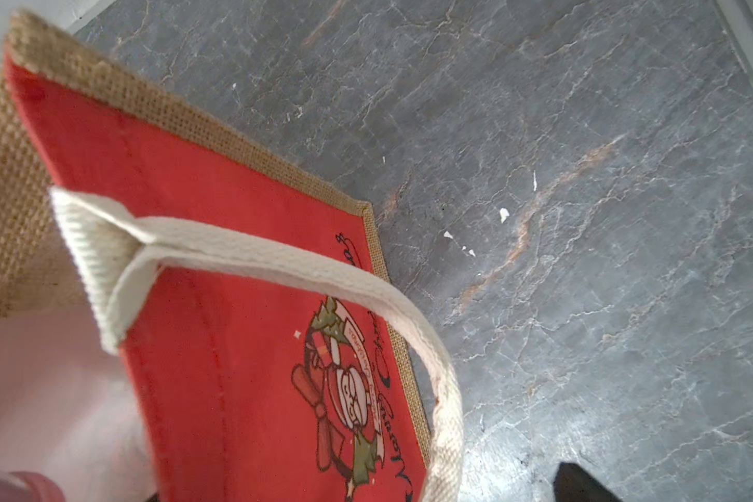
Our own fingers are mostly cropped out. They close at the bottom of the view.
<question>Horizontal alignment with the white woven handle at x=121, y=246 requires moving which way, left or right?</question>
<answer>left</answer>
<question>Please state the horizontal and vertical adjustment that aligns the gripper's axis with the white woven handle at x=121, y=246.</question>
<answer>0.062 metres left; 0.058 metres up</answer>
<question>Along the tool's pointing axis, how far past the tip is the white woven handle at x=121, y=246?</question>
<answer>roughly 0.011 metres</answer>
